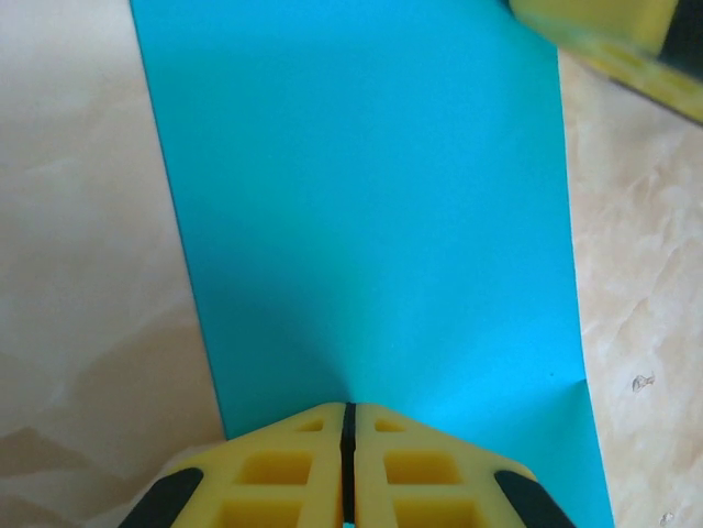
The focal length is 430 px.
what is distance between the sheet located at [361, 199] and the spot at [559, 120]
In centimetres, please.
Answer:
6.4 centimeters.
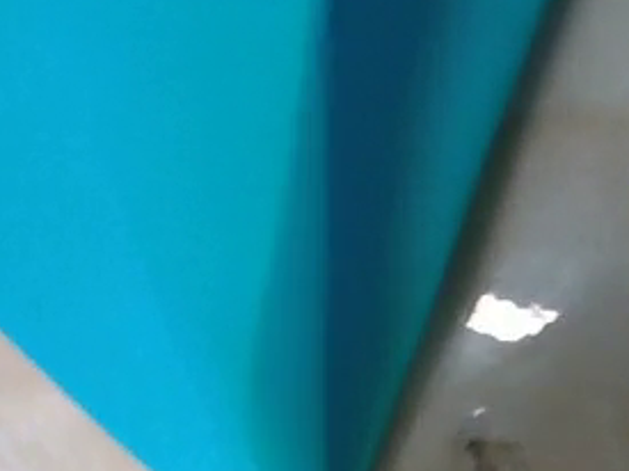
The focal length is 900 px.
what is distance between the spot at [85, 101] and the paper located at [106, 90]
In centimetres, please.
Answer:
0.4 centimeters.
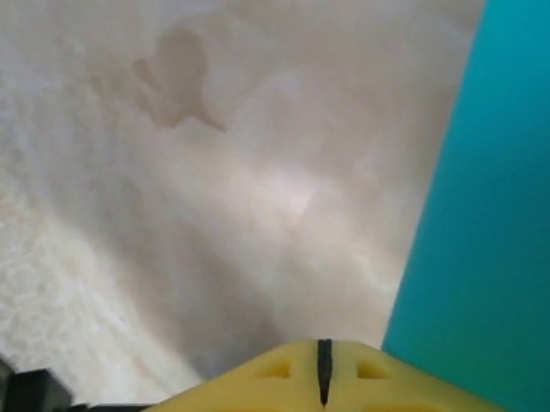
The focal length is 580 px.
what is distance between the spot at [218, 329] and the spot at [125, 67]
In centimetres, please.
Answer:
8.5 centimeters.
